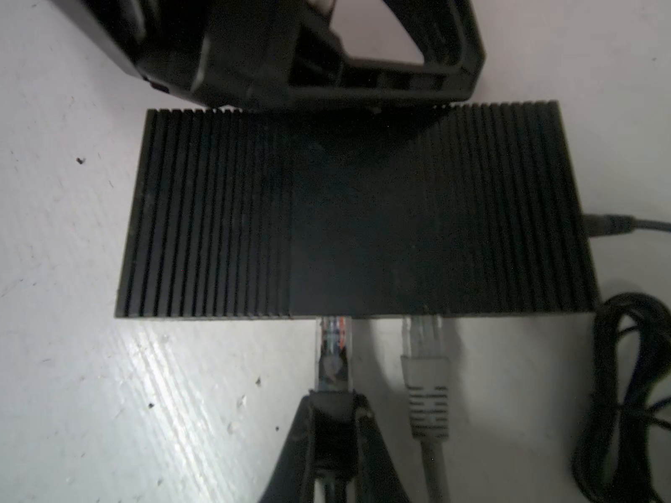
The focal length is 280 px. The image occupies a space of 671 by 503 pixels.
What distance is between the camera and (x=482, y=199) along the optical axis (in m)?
0.093

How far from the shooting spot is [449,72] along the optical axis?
3.58 inches

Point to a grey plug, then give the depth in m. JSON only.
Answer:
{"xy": [425, 361], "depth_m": 0.090}

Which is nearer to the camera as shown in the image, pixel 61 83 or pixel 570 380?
pixel 570 380

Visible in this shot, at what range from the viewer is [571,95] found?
0.414 ft

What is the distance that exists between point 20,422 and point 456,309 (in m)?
0.154

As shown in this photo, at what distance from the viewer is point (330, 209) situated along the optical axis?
3.73 inches

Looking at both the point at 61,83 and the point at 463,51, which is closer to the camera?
the point at 463,51

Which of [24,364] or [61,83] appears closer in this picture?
[24,364]

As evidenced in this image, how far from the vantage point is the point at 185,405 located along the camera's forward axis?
101 millimetres

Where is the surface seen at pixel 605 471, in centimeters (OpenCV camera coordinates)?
(8.9, 6.8, 9.4)

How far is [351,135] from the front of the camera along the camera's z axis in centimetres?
9.9

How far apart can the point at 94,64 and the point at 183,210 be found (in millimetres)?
101

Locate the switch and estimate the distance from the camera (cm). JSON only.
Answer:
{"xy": [355, 208], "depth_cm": 9.5}

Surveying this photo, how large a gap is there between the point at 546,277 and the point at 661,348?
0.055 m

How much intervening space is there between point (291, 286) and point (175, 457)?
7.0 centimetres

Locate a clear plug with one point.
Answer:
[332, 348]

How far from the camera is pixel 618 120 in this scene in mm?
123

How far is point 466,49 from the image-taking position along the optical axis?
92mm

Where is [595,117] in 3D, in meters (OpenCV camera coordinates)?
(0.114, -0.056, 0.124)
